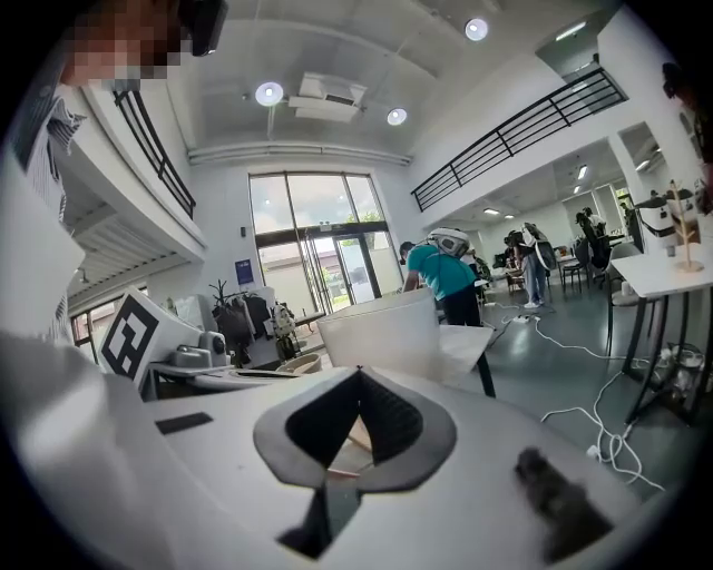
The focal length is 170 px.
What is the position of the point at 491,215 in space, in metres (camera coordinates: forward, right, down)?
(5.106, 4.901, -2.564)

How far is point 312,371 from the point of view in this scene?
53.2 cm

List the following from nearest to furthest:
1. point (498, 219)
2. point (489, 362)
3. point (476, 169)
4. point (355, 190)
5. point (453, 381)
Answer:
point (453, 381)
point (489, 362)
point (476, 169)
point (355, 190)
point (498, 219)

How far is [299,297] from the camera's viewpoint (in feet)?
11.924

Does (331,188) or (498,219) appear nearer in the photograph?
(331,188)

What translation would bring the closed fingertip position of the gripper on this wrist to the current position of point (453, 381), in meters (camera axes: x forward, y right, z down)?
(0.277, 0.258, 0.211)

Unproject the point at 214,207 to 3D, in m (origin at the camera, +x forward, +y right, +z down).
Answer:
(2.789, -3.193, -1.663)

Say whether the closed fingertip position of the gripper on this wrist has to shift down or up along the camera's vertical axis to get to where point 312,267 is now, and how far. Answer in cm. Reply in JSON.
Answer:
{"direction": "up", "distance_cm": 41.6}

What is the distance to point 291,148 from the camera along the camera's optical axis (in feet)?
11.222

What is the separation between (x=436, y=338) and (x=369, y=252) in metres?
4.350

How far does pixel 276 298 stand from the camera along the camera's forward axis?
342.3 cm

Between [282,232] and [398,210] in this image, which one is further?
[398,210]

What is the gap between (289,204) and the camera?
381.9 cm

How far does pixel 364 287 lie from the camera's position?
442.5 cm

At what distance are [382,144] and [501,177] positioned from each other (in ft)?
13.277

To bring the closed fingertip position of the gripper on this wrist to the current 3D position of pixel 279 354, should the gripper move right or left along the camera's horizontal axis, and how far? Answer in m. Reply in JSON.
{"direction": "left", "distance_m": 1.573}

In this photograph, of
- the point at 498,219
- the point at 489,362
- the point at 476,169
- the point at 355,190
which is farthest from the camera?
the point at 498,219

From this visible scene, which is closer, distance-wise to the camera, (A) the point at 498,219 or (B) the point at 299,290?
(B) the point at 299,290

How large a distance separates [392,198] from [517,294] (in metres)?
4.326

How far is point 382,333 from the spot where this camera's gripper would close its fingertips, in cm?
32.8

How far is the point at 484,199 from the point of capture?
3.628m

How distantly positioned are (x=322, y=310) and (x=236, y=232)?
2531 millimetres

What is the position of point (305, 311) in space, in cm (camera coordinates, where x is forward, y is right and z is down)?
(364.4, -123.8, 61.8)

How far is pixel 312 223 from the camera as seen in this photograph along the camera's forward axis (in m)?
4.028

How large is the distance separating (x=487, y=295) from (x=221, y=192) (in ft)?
22.738

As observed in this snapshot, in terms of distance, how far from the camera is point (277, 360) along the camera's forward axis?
2932 millimetres

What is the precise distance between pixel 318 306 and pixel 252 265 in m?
1.673
